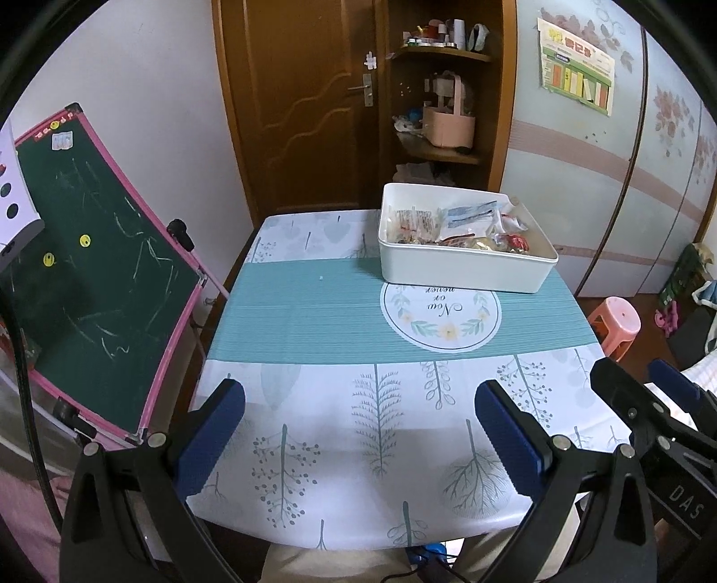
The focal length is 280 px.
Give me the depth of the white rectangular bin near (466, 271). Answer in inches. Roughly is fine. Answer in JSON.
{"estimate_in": 16}
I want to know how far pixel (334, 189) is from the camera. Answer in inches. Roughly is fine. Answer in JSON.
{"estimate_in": 62}
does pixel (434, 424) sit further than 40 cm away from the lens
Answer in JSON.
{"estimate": false}
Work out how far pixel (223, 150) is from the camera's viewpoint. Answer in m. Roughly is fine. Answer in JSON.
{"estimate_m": 1.22}
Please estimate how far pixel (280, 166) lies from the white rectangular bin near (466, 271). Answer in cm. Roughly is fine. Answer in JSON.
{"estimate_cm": 143}
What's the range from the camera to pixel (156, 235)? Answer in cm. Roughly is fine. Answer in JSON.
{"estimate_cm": 56}
